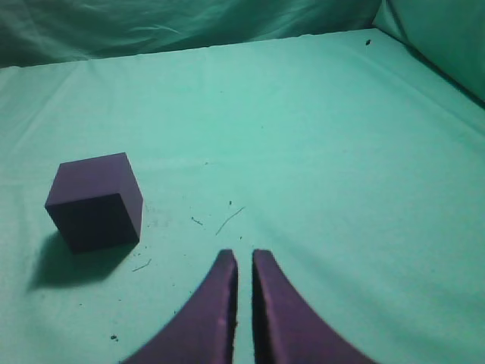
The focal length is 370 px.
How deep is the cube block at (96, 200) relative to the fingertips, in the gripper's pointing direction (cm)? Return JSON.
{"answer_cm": 13.6}
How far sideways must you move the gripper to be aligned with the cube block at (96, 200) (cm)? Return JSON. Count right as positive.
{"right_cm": -10.1}
